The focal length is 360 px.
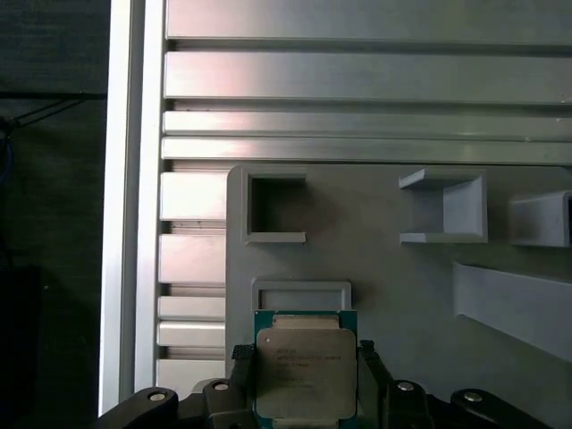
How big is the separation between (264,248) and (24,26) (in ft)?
4.481

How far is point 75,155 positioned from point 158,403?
1.198m

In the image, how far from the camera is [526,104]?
22.9 cm

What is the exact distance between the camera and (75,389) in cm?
105.6

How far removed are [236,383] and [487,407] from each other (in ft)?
0.248

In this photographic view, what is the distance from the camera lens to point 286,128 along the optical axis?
0.230 m

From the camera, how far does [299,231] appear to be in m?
0.220

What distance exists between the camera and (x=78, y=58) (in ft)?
3.645

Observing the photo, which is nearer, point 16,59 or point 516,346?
point 516,346

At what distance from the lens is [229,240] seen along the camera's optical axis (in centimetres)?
22.0

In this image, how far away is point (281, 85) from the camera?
0.756ft

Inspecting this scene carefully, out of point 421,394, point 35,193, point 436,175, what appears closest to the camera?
point 421,394

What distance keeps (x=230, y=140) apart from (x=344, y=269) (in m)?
0.110

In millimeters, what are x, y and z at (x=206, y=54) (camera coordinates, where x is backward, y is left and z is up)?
(-232, 51, 108)

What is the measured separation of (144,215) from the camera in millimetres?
228

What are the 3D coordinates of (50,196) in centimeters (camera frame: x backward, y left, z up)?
(-109.2, 72.7, 6.9)

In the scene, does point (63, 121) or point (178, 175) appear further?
point (63, 121)

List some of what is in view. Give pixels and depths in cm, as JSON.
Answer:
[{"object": "cpu", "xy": [306, 376], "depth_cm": 14.6}]
